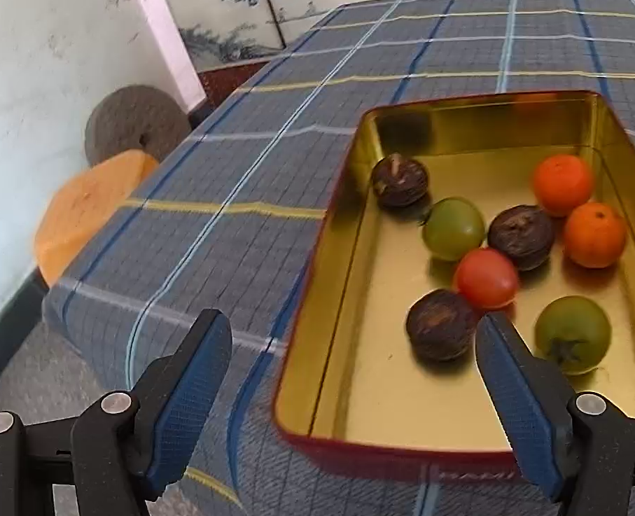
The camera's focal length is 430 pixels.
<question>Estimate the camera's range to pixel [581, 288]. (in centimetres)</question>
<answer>20.1 centimetres</answer>
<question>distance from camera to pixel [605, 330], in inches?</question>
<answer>6.1 inches</answer>
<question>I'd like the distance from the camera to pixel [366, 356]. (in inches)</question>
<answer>8.6 inches</answer>
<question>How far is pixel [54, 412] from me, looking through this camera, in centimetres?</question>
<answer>105.6 centimetres</answer>
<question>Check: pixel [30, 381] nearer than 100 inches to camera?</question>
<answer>Yes</answer>
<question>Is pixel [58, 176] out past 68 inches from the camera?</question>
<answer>No</answer>
